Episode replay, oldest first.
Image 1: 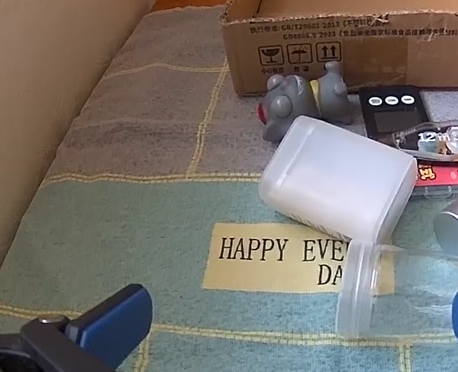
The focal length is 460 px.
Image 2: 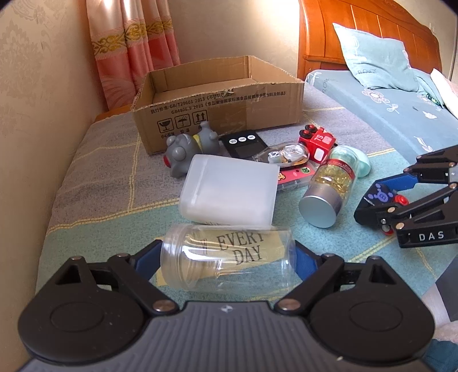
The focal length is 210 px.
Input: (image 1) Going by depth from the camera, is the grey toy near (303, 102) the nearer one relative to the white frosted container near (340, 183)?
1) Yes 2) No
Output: 2) No
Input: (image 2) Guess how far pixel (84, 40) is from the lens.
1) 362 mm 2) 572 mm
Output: 1) 362 mm
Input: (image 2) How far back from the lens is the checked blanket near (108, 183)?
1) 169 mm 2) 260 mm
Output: 2) 260 mm
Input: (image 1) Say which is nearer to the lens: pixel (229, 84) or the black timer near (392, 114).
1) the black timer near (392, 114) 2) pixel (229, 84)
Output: 1) the black timer near (392, 114)
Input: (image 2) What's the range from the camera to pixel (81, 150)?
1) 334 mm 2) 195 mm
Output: 1) 334 mm
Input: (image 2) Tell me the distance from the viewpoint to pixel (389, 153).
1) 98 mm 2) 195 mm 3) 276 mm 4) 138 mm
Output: 3) 276 mm
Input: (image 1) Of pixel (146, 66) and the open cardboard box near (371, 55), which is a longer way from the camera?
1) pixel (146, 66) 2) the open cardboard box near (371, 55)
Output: 1) pixel (146, 66)
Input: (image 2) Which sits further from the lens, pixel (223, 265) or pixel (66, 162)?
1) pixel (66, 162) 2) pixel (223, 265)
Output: 1) pixel (66, 162)
